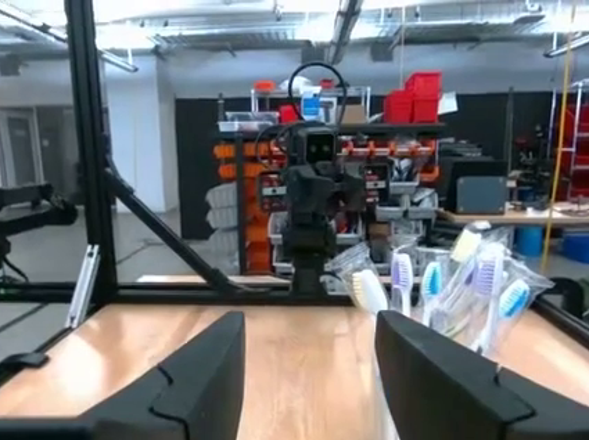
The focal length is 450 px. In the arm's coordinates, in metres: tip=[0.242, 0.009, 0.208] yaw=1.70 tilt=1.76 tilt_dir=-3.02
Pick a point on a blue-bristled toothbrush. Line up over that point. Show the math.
Blue-bristled toothbrush: pixel (401, 262)
Spot straight below the gripper: below the image
Error right in the image ≈ 0.098 m
Error up in the image ≈ 0.253 m
Image right, in the arm's axes = (cos(yaw), sin(yaw)) = (cos(1.70), sin(1.70)) = (-0.129, 0.992)
Image up, in the arm's axes = (-sin(yaw), cos(yaw)) = (-0.992, -0.129)
Move = error right × image right + error up × image up = 0.098 × (-0.129, 0.992) + 0.253 × (-0.992, -0.129) = (-0.264, 0.065) m
New position = tip + move = (0.242, 0.009) + (-0.264, 0.065) = (-0.022, 0.074) m
Length of the move = √((-0.264)² + 0.065²) = 0.272 m
Already lined up (within 0.02 m)? 0.272 ≥ 0.02, so no
